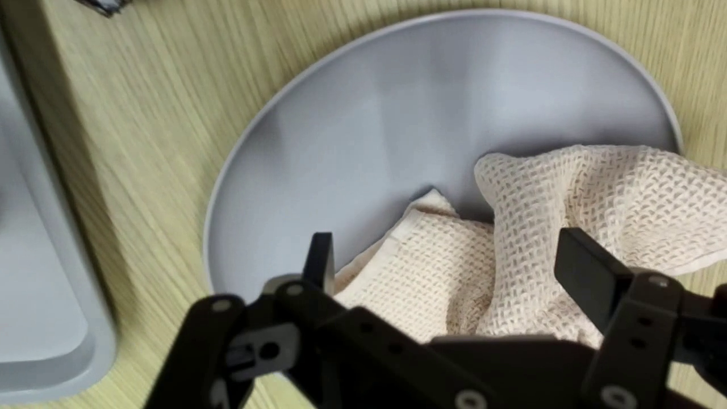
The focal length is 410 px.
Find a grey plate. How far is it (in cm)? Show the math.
Position in the image: (470, 83)
Opposite edges: (210, 201), (630, 56)
Span in the image = sqrt((630 - 210)^2 + (201 - 56)^2) = 444 px
True span ≈ 20.1 cm
Distance from the camera = focal length * true span / span in the image = 410 * 20.1 / 444 = 18.6 cm
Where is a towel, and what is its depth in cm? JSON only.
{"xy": [452, 277], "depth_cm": 23.1}
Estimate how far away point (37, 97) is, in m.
0.179
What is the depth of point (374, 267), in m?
0.229
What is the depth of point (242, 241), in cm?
22.0
